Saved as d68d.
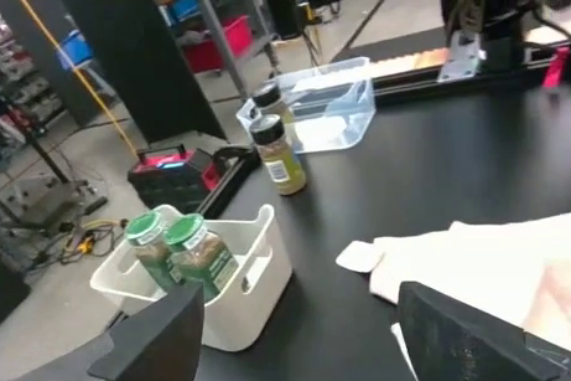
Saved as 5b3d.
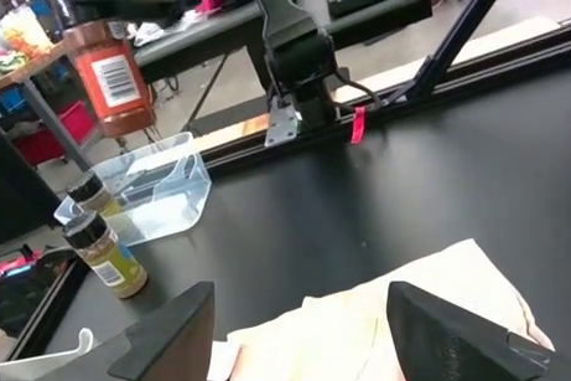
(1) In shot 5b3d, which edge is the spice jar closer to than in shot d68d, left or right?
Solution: left
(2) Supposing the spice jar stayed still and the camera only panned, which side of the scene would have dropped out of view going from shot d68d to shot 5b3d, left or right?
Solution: left
